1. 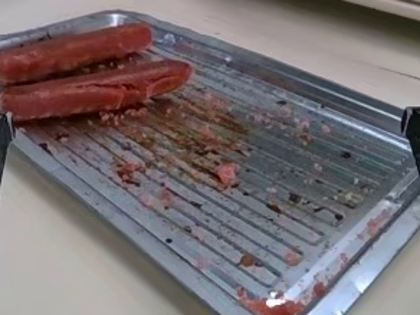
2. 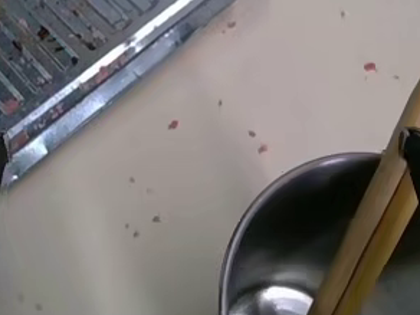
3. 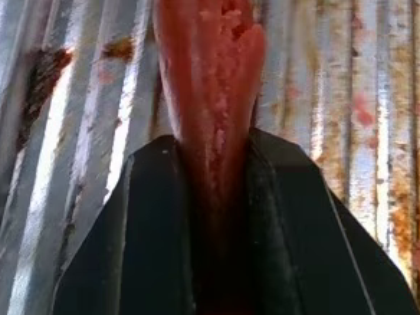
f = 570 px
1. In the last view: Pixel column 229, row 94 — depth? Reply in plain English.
Pixel column 229, row 94 has a depth from the camera of 0.087 m.
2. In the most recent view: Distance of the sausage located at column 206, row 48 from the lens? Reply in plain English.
Seen from the camera, the sausage located at column 206, row 48 lies at a depth of 0.087 m.
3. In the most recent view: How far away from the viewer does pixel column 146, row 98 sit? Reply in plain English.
The distance from the camera to pixel column 146, row 98 comes out to 0.110 m.
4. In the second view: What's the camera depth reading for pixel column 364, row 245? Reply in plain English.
The camera depth at pixel column 364, row 245 is 0.122 m.
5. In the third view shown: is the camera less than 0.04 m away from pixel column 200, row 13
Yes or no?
no
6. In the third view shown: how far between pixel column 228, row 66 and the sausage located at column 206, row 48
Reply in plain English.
The sausage located at column 206, row 48 lies at a distance from pixel column 228, row 66 of about 0.004 m.
